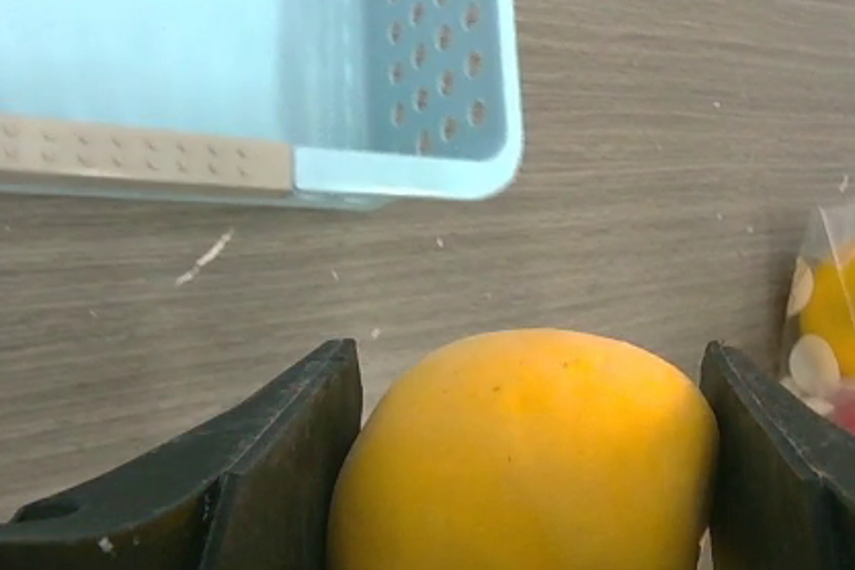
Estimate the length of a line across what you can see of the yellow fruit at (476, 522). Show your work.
True size: about 5.1 cm
Endpoints: (335, 498), (695, 561)
Size in the image = sqrt((695 - 335)^2 + (561 - 498)^2) = 365 px
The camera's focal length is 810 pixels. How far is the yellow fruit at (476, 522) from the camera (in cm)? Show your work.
Distance = focal length * true size / size in the image = 810 * 5.1 / 365 = 11.3 cm
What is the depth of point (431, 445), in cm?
11.0
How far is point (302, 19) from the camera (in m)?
0.281
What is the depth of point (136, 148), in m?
0.167
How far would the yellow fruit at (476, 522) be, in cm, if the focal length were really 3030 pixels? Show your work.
Distance = focal length * true size / size in the image = 3030 * 5.1 / 365 = 42.3 cm
